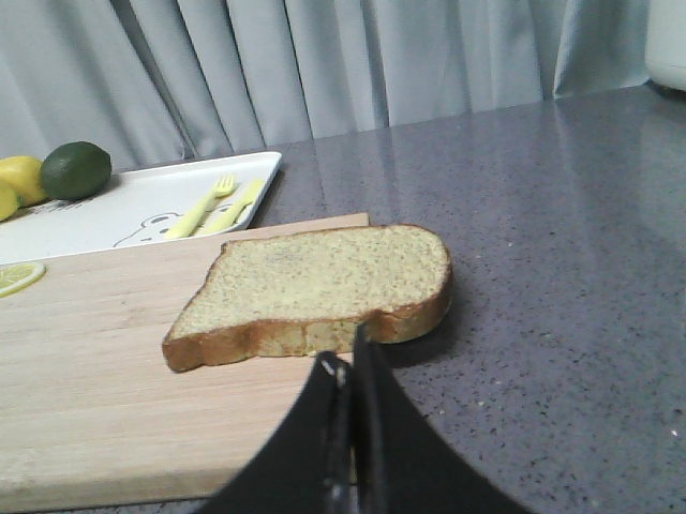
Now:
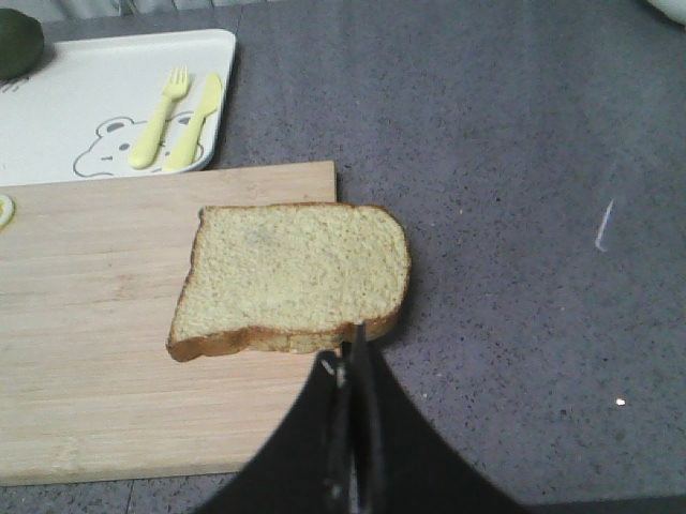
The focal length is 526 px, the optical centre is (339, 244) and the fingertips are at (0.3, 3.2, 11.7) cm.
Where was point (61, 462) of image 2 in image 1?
[10, 474]
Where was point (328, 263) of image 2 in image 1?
[354, 267]
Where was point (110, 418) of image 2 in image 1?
[83, 429]
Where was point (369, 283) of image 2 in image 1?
[401, 278]
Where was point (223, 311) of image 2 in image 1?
[232, 311]
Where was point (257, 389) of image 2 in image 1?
[262, 392]
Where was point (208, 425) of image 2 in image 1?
[197, 430]
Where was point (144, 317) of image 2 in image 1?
[147, 339]
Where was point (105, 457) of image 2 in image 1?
[64, 467]
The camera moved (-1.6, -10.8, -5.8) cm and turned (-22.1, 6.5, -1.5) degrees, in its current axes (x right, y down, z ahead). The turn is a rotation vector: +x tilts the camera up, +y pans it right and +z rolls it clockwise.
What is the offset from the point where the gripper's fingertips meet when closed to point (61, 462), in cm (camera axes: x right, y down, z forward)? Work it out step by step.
Match in image 1: (10, 474)
Lens distortion: small
With the camera's turn undone = (10, 474) rotated by (22.1, -6.5, 1.5) degrees = (-50, 257)
Shift in y = 257 - 462 = -205 px
Pixels from centre = 257 - 244 = 13 px
Depth = (focal length · move down - pixels from centre · move ahead) / shift = (526 · (-10.8) - 13 · (-5.8)) / (-205) = (-5680.8 - (-75.4)) / (-205) = -5605.4 / (-205) = 27.3 cm
Right of the camera ≈ -14.3 cm
Down from the camera ≈ 11.2 cm
Offset = (right, down, depth) - fingertips = (-14.3, 11.2, 27.3) - (0.3, 3.2, 11.7) = (-14.6, 8.0, 15.6) cm
Is that point where the fingertips would close? no
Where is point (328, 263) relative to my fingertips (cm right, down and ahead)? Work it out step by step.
Match in image 1: (354, 267)
Lens distortion: small
With the camera's turn undone = (354, 267) rotated by (22.1, -6.5, 1.5) degrees = (295, 56)
Shift in y = 56 - 263 = -207 px
Pixels from centre = 56 - 244 = -188 px
Depth = (focal length · move down - pixels from centre · move ahead) / shift = (526 · (-10.8) - (-188) · (-5.8)) / (-207) = (-5680.8 - 1090.4) / (-207) = -6771.2 / (-207) = 32.7 cm
Right of the camera = (x - centre x) · depth / focal length = (328 - 339) · 32.7 / 526 = -0.7 cm
Down from the camera = (y - centre y) · depth / focal length = (263 - 244) · 32.7 / 526 = 1.2 cm
Offset = (right, down, depth) - fingertips = (-0.7, 1.2, 32.7) - (0.3, 3.2, 11.7) = (-1.0, -2.0, 21.0) cm
Is that point where the fingertips would close? no
